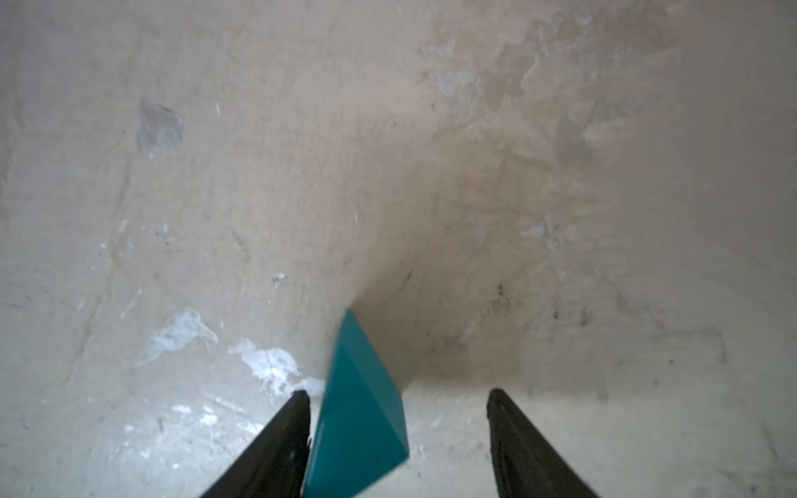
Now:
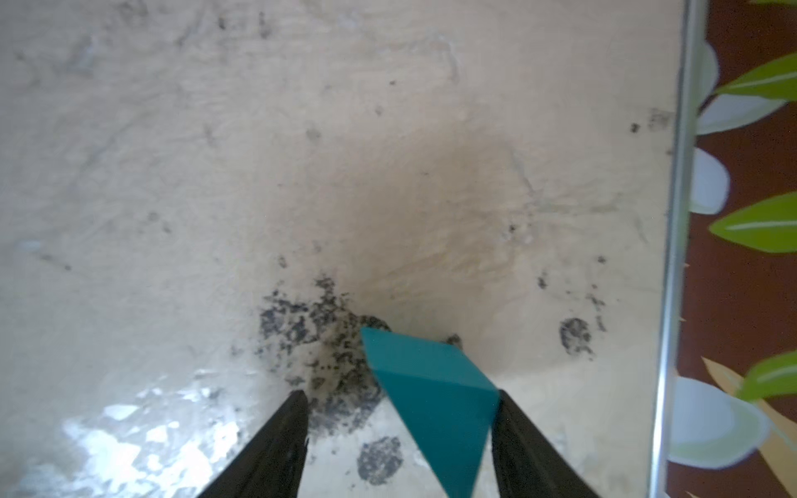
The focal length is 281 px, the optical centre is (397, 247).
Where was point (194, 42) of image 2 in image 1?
[533, 323]
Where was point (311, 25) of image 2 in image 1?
[615, 313]
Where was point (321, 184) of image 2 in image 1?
[598, 432]
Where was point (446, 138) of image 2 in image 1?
[704, 404]
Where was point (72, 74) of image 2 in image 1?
[452, 343]
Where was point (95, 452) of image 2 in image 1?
out of view
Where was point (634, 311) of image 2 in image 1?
out of view
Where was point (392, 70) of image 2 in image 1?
[669, 348]
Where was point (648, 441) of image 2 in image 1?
out of view
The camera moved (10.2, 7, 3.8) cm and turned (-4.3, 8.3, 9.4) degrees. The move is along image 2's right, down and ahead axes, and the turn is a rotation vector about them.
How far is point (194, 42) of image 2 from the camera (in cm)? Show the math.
Same point in image 1: (533, 323)
Lens distortion: small, but non-square pixels can throw off triangulation
Depth by eye: about 8.4 cm
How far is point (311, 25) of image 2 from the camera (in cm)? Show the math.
Same point in image 1: (615, 313)
Lens distortion: small, but non-square pixels can throw off triangulation
Depth by eye: about 9.1 cm
